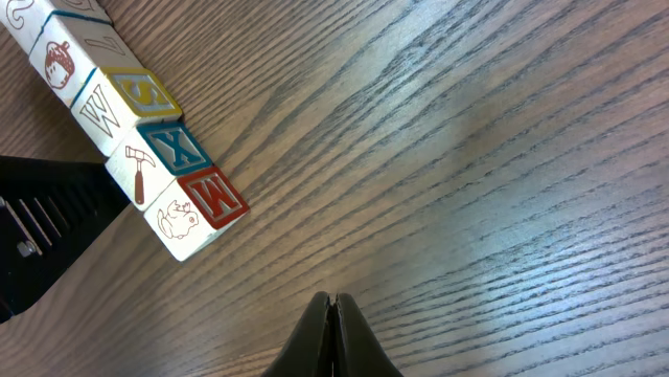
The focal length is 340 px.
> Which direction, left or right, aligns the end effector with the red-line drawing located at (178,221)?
left
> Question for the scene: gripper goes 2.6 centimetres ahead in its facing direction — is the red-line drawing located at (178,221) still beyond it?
yes
